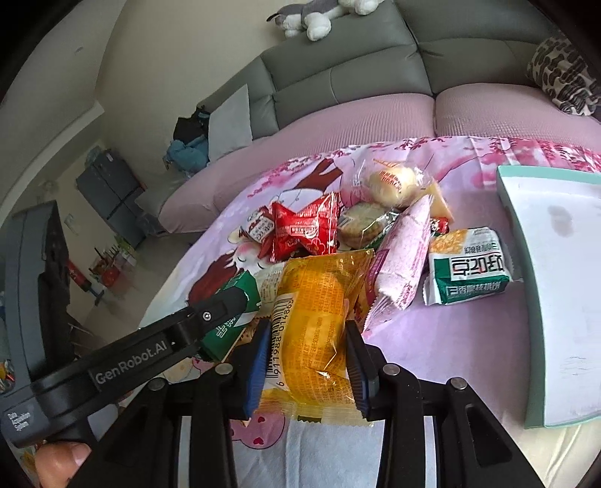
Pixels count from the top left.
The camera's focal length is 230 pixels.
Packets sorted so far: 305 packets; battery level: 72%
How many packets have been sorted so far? So far, 305 packets have been sorted.
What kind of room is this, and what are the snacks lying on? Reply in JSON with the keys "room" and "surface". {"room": "living room", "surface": "table with a patterned pink and white cover"}
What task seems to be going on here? Picking up packaged snacks
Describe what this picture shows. A black gripper is at a wrapped yellow snack among other colourful packets on a covered table, with a pale tray to the right and a sofa behind.
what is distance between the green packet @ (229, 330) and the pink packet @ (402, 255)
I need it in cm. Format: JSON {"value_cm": 12.0}
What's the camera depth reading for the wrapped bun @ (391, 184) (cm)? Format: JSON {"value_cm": 20.3}
